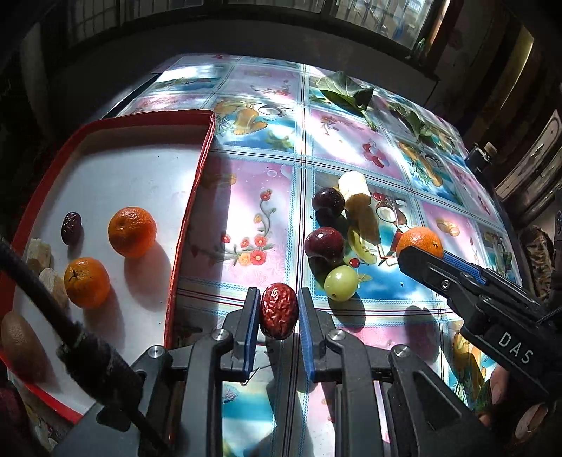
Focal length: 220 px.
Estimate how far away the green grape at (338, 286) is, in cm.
14.9
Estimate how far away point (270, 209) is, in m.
0.18
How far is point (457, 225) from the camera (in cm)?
22.3
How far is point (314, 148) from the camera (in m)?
0.23
